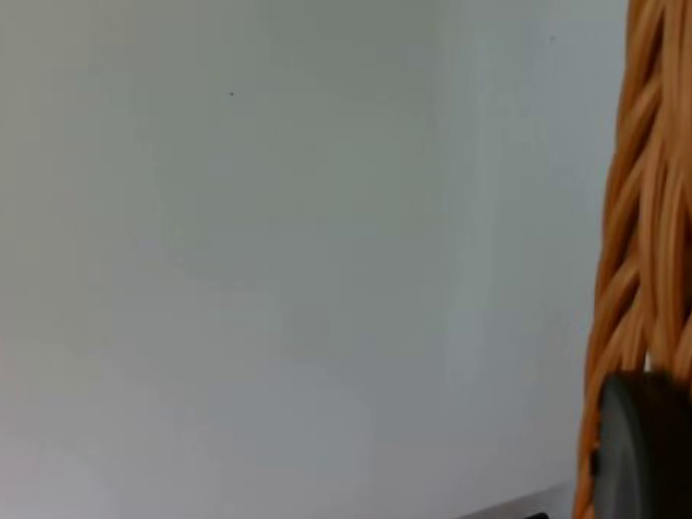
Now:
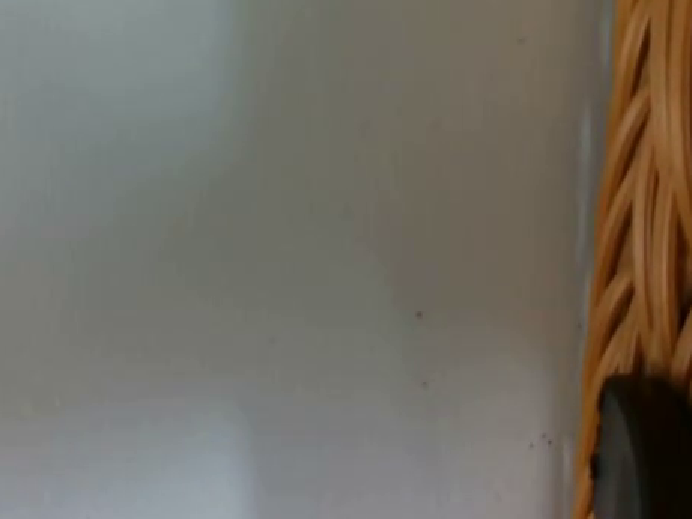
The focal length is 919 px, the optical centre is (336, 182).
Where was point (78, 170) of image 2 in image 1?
out of view
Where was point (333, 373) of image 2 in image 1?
out of view
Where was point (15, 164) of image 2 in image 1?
out of view
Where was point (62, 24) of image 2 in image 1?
out of view
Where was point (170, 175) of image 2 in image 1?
out of view
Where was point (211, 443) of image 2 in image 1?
out of view
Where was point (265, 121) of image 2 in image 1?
out of view
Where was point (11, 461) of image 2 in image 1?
out of view
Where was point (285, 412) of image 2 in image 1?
out of view
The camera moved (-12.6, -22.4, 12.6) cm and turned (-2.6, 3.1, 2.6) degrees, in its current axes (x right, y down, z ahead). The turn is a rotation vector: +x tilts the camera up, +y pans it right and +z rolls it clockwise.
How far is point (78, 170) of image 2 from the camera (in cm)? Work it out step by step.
Same point in image 1: out of view, so can't triangulate
Depth ≈ 11.2 cm
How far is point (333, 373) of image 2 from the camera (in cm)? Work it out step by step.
Same point in image 1: out of view, so can't triangulate
Depth ≈ 13.4 cm
